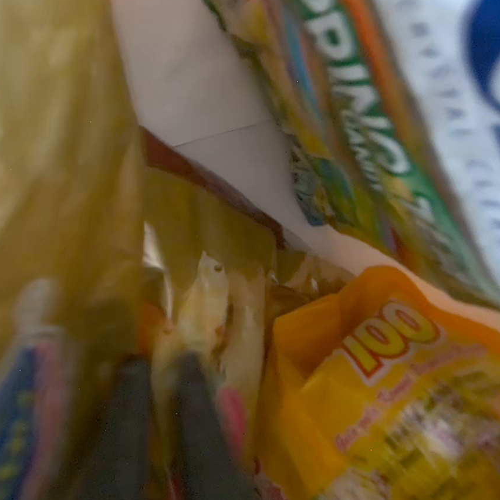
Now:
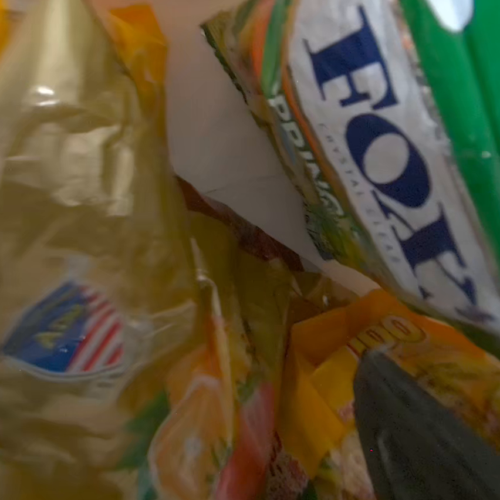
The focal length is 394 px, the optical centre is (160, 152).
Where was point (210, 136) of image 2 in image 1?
[174, 75]
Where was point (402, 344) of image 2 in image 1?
[413, 346]
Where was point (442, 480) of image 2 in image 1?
on the gripper
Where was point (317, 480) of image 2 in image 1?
out of view
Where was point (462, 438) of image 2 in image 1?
on the gripper
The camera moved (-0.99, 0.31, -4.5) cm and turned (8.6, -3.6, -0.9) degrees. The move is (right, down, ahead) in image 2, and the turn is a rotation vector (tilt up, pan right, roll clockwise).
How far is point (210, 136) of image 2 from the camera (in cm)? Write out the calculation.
In image 1: (174, 75)
Lens distortion: small, but non-square pixels can throw off triangulation
Estimated depth ≈ 20.0 cm
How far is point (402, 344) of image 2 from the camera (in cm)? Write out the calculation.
In image 1: (413, 346)
Lens distortion: small, but non-square pixels can throw off triangulation
Estimated depth ≈ 14.2 cm
